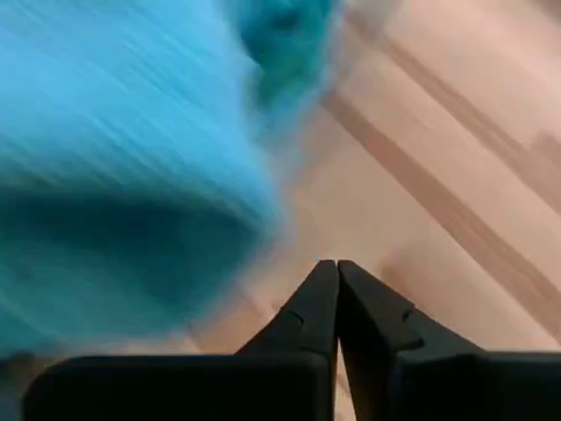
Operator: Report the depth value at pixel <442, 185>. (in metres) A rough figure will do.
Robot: I'd say 0.19 m.
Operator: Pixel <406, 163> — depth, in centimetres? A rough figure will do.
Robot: About 19 cm.
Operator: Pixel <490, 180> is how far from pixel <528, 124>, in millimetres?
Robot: approx 35 mm
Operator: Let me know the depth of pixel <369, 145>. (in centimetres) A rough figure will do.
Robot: 20 cm, roughly.
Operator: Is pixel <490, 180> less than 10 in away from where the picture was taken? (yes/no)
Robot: Yes
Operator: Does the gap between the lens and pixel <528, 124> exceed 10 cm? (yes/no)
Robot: Yes
